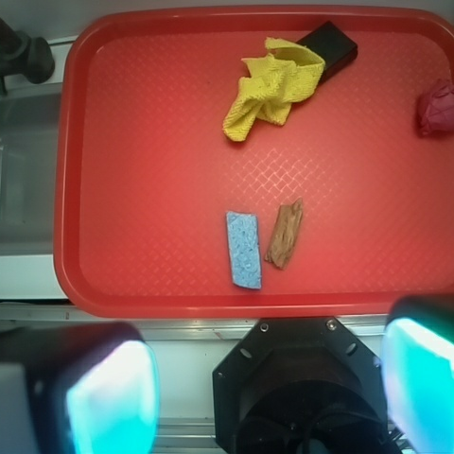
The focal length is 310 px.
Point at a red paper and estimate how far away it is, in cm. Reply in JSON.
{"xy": [444, 107], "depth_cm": 27.5}
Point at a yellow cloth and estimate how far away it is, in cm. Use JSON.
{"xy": [268, 87], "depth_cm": 27.7}
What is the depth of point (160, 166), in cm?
29.7
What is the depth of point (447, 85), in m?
0.281
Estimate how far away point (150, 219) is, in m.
0.293
